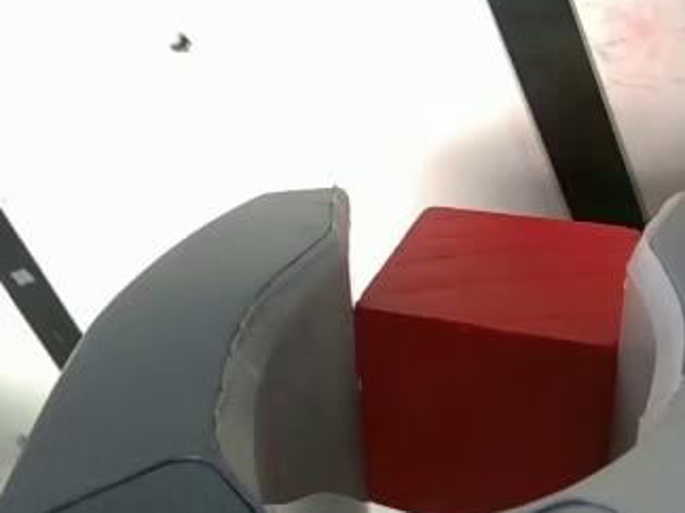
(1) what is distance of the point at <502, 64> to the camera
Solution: 201 mm
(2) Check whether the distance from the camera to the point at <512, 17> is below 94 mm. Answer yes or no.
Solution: no
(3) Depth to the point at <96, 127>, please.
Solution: 245 mm
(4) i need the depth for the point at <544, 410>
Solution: 116 mm
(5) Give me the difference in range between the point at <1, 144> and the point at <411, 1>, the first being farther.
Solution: 58 mm
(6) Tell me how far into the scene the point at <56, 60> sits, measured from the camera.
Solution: 239 mm
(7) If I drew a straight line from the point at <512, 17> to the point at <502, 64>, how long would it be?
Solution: 11 mm
